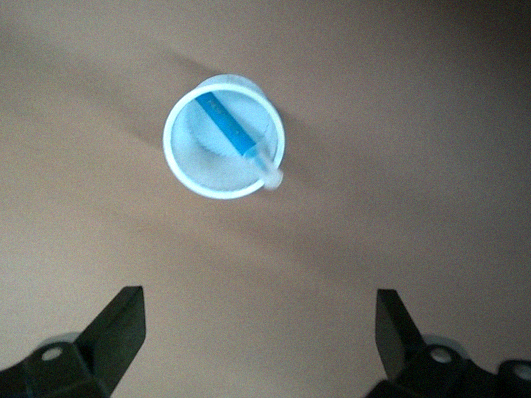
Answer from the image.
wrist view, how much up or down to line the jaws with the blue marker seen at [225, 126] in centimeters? up by 6.4 cm
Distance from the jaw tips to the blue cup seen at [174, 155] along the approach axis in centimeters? 13.5 cm
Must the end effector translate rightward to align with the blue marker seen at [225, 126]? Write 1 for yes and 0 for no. 0
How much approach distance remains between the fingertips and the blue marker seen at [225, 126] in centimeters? 20.0 cm
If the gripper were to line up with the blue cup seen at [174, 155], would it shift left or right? left
